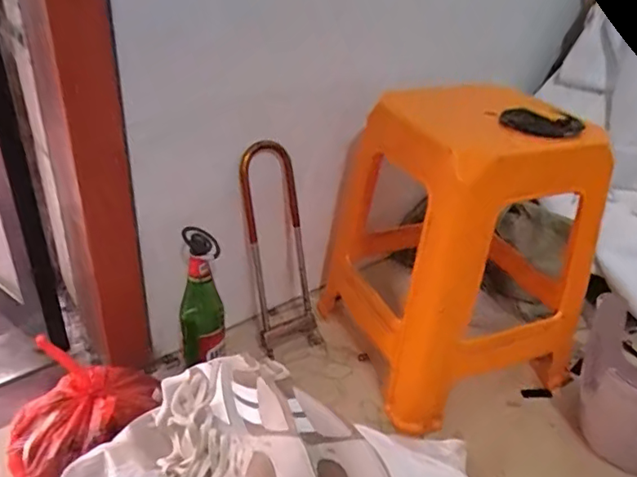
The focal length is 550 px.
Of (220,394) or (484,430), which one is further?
(484,430)

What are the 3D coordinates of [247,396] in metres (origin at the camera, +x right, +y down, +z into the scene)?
(-0.082, 0.181, 0.634)

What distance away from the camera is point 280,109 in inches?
37.88

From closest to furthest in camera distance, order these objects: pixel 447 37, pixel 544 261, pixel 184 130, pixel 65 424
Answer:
pixel 65 424, pixel 184 130, pixel 544 261, pixel 447 37

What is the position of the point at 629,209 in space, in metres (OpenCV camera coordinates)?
(0.638, -0.060, 1.139)

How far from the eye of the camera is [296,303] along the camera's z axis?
42.88 inches

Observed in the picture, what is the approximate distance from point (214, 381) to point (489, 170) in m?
0.452

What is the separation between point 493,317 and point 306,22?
2.361ft

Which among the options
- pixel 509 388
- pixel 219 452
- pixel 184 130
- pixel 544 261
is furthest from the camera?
pixel 544 261

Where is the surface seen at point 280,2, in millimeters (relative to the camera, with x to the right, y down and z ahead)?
(-54, -339, 795)

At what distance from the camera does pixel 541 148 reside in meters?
0.759

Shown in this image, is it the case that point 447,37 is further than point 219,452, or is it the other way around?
point 447,37

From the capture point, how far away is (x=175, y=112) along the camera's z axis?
0.786 metres

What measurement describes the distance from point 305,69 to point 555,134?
42.3 centimetres

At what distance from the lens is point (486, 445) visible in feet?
2.893

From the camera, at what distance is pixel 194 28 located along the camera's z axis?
1.910 feet

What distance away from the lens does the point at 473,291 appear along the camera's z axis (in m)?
0.825

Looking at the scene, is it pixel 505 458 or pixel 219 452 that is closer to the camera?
pixel 219 452

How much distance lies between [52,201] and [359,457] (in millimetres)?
632

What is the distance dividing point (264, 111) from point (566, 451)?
74.9 cm

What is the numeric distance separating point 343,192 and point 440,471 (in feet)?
1.888

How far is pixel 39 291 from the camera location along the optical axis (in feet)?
3.365

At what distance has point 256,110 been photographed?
0.900 metres
